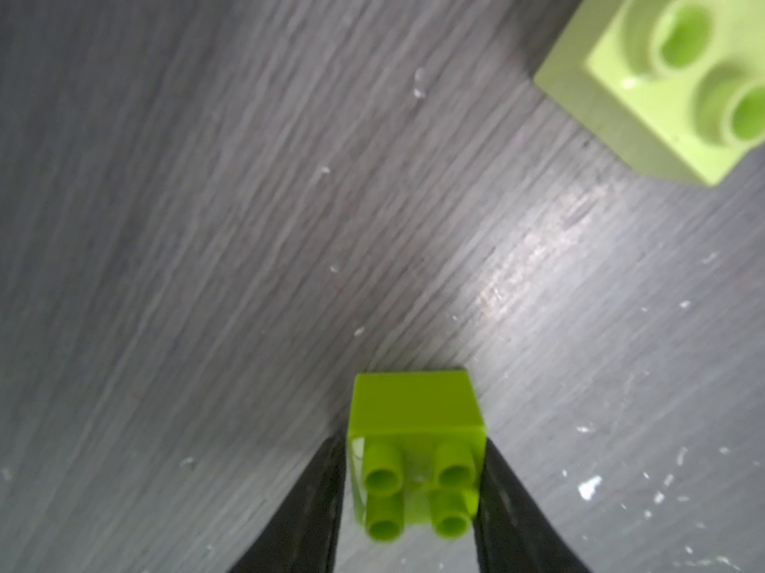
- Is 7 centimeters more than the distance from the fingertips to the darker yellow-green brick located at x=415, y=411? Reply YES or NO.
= YES.
